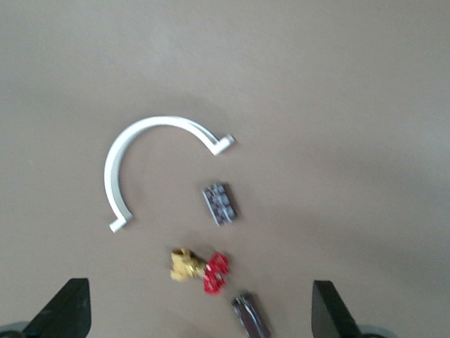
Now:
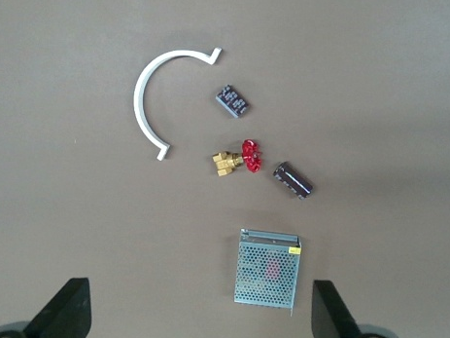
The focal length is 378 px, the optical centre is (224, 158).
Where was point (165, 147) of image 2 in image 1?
[124, 219]
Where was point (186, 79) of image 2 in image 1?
[180, 153]
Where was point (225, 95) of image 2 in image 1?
[214, 197]
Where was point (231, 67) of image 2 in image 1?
[236, 164]
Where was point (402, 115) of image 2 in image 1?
[408, 304]
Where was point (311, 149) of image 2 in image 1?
[287, 292]
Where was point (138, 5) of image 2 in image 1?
[161, 47]
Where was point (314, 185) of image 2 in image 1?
[274, 333]
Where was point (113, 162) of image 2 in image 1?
[63, 204]
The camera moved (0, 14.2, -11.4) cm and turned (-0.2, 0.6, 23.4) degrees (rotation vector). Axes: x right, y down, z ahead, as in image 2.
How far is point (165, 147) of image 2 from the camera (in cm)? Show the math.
Match in image 1: (124, 219)
Lens distortion: small
Without the rotation = (124, 219) rotated by (0.2, -0.6, -23.4) degrees = (152, 253)
Shift in y = 253 - 147 = 106 px
Pixels from centre = 253 - 158 = 95 px
Depth = (focal length * move down - pixels from centre * move ahead) / shift = (378 * 14.2 - 95 * (-11.4)) / 106 = (5367.6 - (-1083)) / 106 = 6450.6 / 106 = 60.9 cm
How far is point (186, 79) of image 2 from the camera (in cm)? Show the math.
Match in image 1: (180, 153)
Lens distortion: small
Without the rotation = (180, 153) rotated by (0.2, -0.6, -23.4) degrees = (177, 170)
Shift in y = 170 - 79 = 91 px
Pixels from centre = 170 - 158 = 12 px
Depth = (focal length * move down - pixels from centre * move ahead) / shift = (378 * 14.2 - 12 * (-11.4)) / 91 = (5367.6 - (-136.8)) / 91 = 5504.4 / 91 = 60.5 cm
